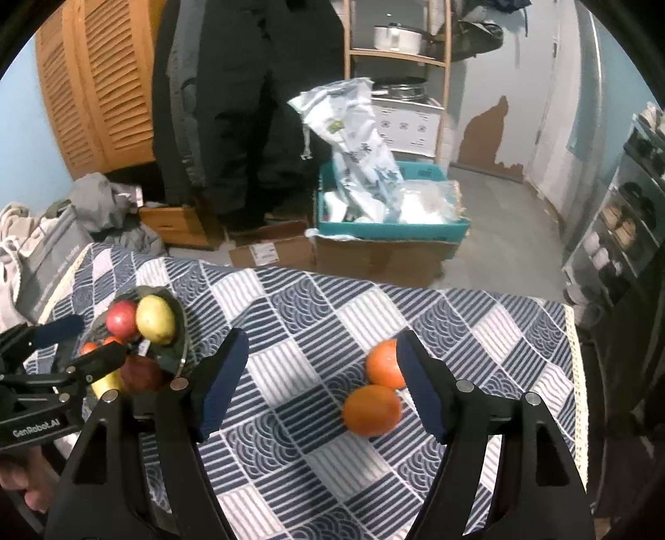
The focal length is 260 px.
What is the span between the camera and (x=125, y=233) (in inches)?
30.25

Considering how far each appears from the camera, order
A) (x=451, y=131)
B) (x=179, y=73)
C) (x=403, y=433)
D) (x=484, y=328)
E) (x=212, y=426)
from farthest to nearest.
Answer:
1. (x=451, y=131)
2. (x=179, y=73)
3. (x=484, y=328)
4. (x=403, y=433)
5. (x=212, y=426)

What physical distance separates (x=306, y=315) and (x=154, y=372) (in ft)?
0.767

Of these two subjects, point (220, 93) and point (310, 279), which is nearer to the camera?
point (310, 279)

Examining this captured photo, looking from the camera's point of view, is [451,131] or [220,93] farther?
[451,131]

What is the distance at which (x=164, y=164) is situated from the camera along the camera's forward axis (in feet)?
1.905

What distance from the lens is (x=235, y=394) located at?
27.6cm

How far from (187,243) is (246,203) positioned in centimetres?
44.3

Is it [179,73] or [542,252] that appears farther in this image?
[542,252]

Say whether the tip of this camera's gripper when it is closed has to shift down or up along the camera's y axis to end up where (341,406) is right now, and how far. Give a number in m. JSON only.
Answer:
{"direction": "down", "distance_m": 0.134}

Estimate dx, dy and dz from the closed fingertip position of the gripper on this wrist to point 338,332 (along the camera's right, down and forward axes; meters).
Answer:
(0.023, 0.052, 0.218)

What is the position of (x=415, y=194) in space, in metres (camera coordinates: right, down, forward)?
(0.213, -0.167, 0.536)

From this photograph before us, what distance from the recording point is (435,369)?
0.268 feet

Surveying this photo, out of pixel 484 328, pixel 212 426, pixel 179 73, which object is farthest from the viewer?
pixel 179 73

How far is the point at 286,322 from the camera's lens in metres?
0.353

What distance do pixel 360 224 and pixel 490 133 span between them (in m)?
1.411

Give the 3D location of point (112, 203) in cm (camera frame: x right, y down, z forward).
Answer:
(-72.9, -22.7, 65.6)

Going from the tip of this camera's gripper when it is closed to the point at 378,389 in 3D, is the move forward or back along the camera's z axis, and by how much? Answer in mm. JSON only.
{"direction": "forward", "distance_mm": 122}

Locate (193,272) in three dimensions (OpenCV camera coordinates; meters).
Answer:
(-0.225, 0.006, 0.413)

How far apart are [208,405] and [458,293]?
379 millimetres

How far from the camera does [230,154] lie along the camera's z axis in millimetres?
528

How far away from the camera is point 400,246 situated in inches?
21.91

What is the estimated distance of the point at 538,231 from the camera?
1024 mm

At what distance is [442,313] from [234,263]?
0.634 metres

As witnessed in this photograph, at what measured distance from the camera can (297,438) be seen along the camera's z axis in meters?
0.256

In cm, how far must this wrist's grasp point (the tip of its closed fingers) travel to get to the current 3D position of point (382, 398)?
16.2

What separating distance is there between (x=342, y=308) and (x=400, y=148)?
55.9cm
